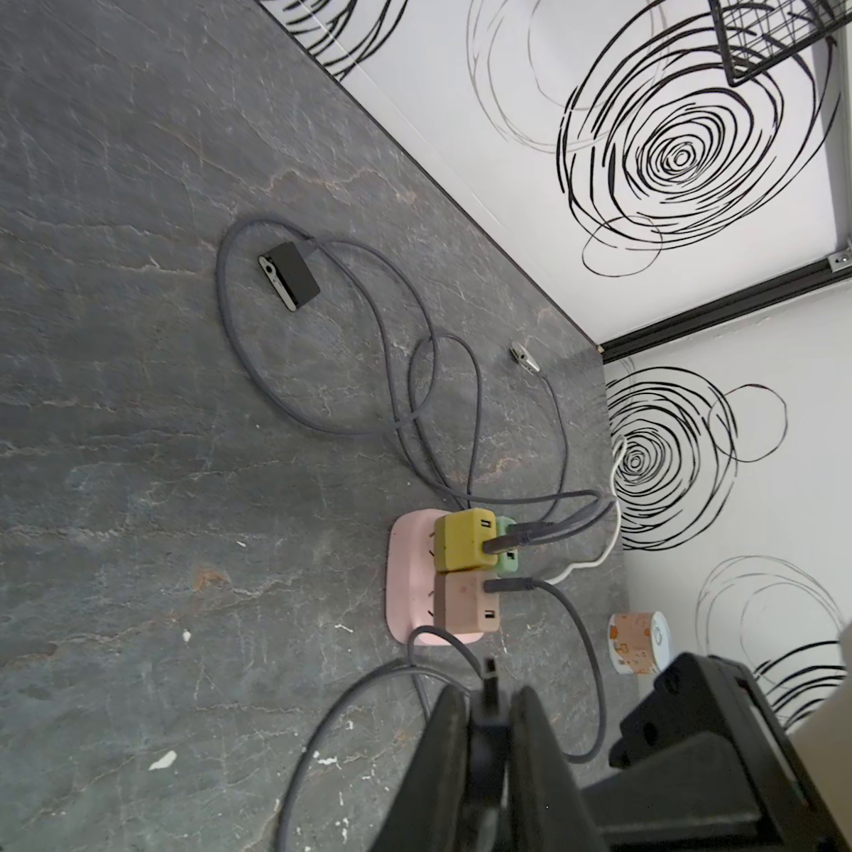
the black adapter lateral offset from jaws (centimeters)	14.8 to the left
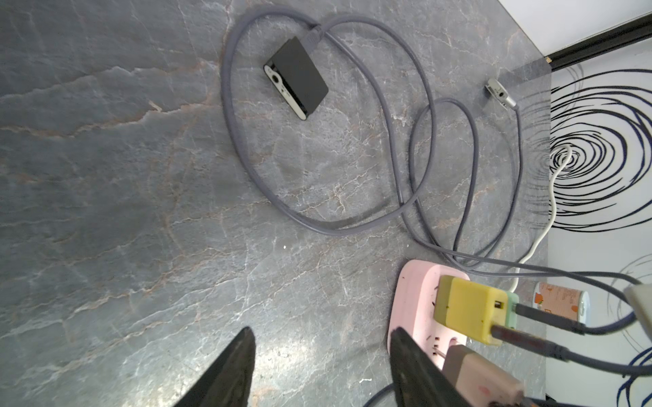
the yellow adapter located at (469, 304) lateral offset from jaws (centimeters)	12.2 to the right
